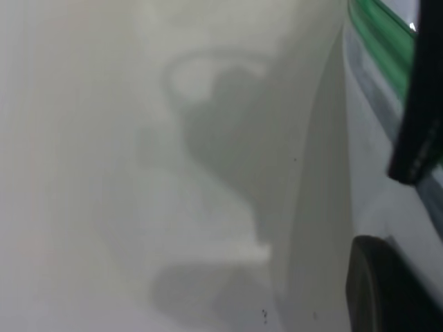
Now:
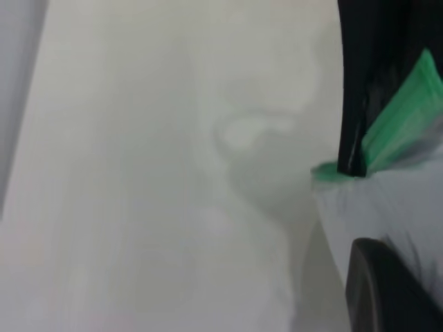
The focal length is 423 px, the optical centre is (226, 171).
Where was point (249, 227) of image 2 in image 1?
[160, 138]
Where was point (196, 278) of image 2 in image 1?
[92, 198]
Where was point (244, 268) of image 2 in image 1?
[152, 187]
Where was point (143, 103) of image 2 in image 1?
out of view
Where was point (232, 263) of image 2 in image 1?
[137, 182]
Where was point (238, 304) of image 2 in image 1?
[143, 230]
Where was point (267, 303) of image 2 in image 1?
[178, 228]
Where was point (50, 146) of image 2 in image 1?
out of view
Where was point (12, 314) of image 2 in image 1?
out of view
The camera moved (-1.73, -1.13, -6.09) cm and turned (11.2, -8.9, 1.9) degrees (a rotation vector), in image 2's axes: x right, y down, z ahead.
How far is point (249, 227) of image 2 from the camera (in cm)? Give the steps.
Same point in image 1: (160, 138)
Lens distortion: small
Without the rotation = (160, 138) rotated by (-11.2, 8.9, -1.9) degrees = (227, 222)
Parallax in x = 227 - 249 = -22 px
Pixels from centre = 227 - 226 = 1 px
Depth = (focal length · move right - pixels from centre · move ahead) / parallax = (423 · (-1.73) - 1 · (-6.09)) / (-22) = (-731.79 - (-6.09)) / (-22) = -725.7 / (-22) = 33.0 cm
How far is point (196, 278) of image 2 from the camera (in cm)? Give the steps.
Same point in image 1: (92, 198)
Lens distortion: small
Without the rotation = (92, 198) rotated by (-11.2, 8.9, -1.9) degrees = (161, 284)
Parallax in x = 161 - 196 = -35 px
Pixels from centre = 161 - 226 = -65 px
Depth = (focal length · move right - pixels from centre · move ahead) / parallax = (423 · (-1.73) - (-65) · (-6.09)) / (-35) = (-731.79 - 395.85) / (-35) = -1127.64 / (-35) = 32.2 cm
